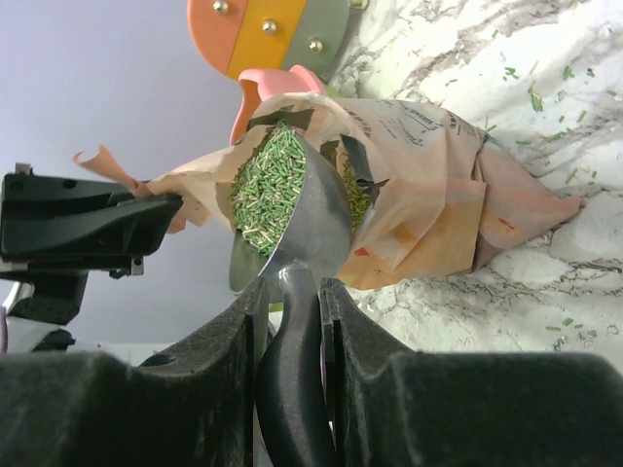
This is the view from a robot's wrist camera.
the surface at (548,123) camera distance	282 millimetres
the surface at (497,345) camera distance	293 millimetres
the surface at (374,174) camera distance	199 millimetres
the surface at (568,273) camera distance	252 millimetres
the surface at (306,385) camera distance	97 millimetres
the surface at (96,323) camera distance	858 millimetres
